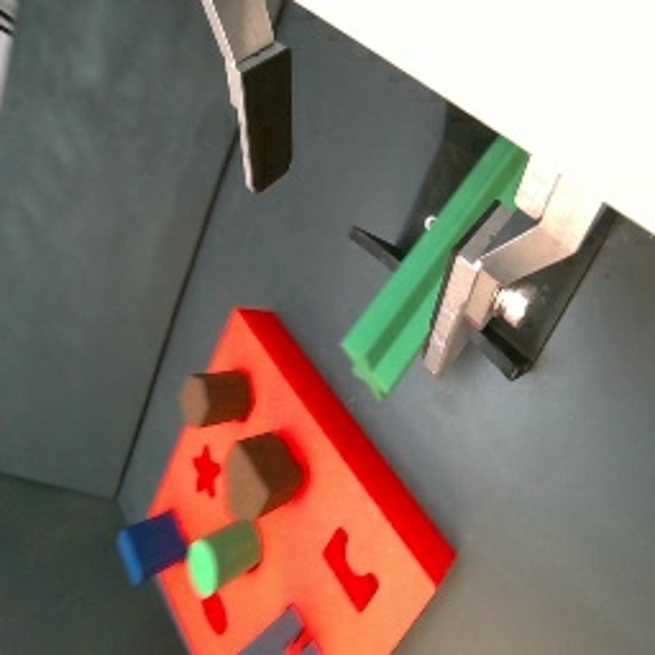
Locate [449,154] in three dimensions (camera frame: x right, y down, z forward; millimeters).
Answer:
(96, -98, 296)

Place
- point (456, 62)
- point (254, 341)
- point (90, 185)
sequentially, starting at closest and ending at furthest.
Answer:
point (456, 62) < point (254, 341) < point (90, 185)

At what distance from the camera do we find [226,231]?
435 millimetres

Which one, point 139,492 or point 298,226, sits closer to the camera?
point 298,226

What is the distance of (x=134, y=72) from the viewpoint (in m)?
0.387

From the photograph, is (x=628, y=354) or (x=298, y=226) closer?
(x=628, y=354)

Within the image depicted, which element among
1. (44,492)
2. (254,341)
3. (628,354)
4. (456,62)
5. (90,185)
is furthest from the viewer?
(44,492)

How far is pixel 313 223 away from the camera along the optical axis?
37.2 cm

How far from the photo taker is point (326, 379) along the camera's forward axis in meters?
0.361

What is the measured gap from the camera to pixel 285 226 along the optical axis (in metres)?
0.390

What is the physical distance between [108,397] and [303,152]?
332mm

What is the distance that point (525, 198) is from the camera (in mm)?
98

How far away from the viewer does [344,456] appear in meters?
0.297

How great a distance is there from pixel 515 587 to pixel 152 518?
1.045 feet

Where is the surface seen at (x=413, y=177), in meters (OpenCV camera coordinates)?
(0.075, -0.091, 0.319)

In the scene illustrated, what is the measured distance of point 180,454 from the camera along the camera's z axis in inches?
15.67

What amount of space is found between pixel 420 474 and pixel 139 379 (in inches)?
13.93

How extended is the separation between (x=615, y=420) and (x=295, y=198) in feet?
0.930

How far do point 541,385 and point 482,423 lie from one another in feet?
0.144

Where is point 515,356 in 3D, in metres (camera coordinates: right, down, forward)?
(0.119, 0.012, 0.242)

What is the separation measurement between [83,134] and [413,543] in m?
0.416

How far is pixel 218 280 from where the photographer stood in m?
0.441

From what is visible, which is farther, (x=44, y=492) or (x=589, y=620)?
(x=44, y=492)
